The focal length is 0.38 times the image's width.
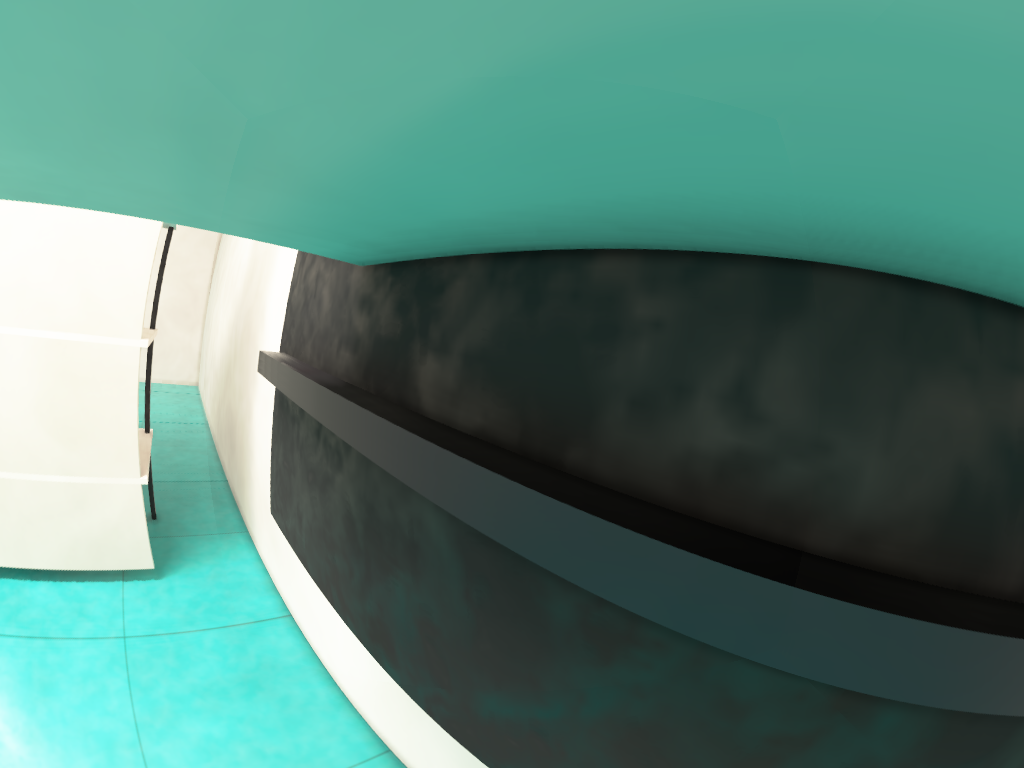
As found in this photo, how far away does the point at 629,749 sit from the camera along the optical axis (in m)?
0.113

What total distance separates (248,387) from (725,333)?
142.6 centimetres

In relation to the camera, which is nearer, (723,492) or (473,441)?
(723,492)

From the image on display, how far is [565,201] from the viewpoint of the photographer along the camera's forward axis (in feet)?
0.343

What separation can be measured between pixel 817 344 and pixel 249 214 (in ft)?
0.778

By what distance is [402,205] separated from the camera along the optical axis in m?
0.128

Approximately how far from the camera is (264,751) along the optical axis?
1.305 ft

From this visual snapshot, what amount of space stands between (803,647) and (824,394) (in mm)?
72

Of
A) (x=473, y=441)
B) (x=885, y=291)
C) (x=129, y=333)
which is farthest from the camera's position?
(x=129, y=333)

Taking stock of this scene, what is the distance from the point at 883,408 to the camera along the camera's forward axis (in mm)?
77

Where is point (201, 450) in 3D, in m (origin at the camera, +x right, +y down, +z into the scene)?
(-1.744, 0.374, 1.695)

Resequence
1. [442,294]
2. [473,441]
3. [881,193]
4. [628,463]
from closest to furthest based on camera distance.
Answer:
[881,193], [628,463], [473,441], [442,294]

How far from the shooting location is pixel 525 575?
0.158m

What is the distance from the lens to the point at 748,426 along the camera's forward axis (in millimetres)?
106

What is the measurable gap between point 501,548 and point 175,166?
205 mm

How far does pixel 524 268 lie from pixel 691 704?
196mm

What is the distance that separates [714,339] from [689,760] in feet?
0.559

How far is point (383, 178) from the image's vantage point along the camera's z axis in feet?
0.342

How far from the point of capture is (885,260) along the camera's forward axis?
6.9cm

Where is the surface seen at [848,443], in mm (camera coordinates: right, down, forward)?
(99, 17, 84)

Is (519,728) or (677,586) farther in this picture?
(519,728)

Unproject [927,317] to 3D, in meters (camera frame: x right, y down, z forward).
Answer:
(0.122, -0.020, 0.067)
